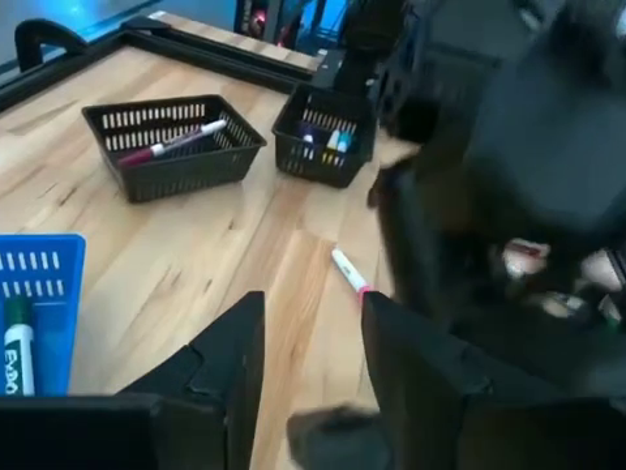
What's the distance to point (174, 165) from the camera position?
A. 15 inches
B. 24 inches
A
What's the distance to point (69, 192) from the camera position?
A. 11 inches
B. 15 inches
B
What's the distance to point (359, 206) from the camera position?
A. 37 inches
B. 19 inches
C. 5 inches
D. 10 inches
B
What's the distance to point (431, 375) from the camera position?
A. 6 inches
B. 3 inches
B
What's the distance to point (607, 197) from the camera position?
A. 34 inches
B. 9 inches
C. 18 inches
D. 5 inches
D
